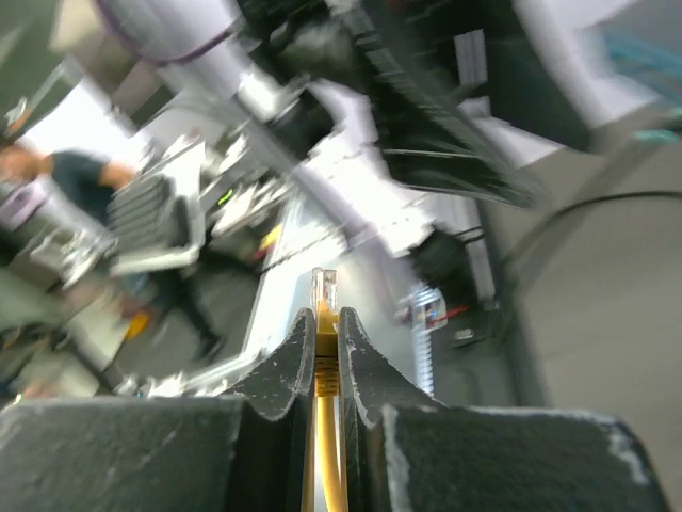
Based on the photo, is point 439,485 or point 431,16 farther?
point 431,16

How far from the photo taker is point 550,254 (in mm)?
623

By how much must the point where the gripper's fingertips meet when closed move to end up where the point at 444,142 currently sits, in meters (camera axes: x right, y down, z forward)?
(0.054, -0.077, 0.054)

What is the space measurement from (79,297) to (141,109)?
4974mm

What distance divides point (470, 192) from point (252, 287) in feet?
9.330

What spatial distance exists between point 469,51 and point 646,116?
0.614 metres

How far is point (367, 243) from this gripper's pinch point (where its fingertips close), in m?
0.801

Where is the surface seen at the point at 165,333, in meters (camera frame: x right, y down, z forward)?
(-1.437, 0.604, 3.409)

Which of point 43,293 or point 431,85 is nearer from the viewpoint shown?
point 431,85

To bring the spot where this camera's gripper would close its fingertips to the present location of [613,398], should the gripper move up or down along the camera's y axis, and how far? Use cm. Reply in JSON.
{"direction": "down", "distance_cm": 13.3}

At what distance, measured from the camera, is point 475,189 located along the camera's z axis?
0.208m

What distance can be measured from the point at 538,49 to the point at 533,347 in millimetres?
439

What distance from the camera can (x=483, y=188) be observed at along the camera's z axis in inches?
8.06

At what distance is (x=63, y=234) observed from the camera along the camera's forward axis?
10.471 feet

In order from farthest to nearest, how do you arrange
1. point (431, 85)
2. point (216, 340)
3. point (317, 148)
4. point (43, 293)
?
point (43, 293)
point (216, 340)
point (317, 148)
point (431, 85)

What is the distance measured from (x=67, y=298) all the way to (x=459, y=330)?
5.421 metres

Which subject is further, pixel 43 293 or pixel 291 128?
pixel 43 293

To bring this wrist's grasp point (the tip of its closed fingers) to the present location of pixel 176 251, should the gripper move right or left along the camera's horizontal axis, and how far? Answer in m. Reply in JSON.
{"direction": "left", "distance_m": 0.271}

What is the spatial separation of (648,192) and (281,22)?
1.885ft

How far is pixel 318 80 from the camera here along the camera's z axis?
0.269m

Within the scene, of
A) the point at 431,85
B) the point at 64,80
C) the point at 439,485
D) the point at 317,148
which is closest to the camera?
the point at 439,485

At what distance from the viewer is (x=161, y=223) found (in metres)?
0.683

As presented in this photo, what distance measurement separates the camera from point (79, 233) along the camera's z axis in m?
3.314

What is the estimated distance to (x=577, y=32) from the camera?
26.89 inches

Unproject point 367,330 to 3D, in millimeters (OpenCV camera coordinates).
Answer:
(48, 130, 772)

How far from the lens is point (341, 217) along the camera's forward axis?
3.183 ft

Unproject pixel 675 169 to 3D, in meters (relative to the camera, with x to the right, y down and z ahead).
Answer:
(0.466, -0.126, 0.575)
